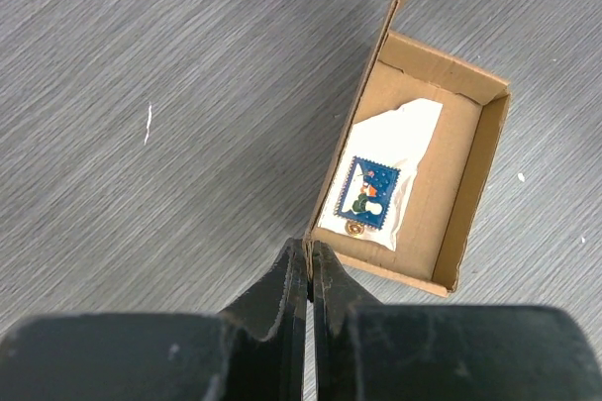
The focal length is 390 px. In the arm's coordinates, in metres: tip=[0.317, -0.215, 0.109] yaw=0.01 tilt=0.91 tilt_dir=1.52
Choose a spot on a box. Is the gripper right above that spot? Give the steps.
Box: pixel (406, 70)
Spot straight below the gripper: (299, 235)
Error right in the picture ≈ 0.066 m
Error up in the picture ≈ 0.103 m
Picture right, in the arm's axes = (cos(yaw), sin(yaw)) = (cos(0.01), sin(0.01)) = (1.000, 0.010)
Picture up, in the arm's axes = (-sin(yaw), cos(yaw)) = (-0.010, 1.000)
Move = error right × picture right + error up × picture up = 0.066 × (1.000, 0.010) + 0.103 × (-0.010, 1.000) = (0.065, 0.104) m
Goal = tip + move = (0.317, -0.215) + (0.065, 0.104) = (0.382, -0.111) m
Length of the move = √(0.065² + 0.104²) = 0.123 m
Lined up (within 0.02 m)? 0.123 ≥ 0.02, so no
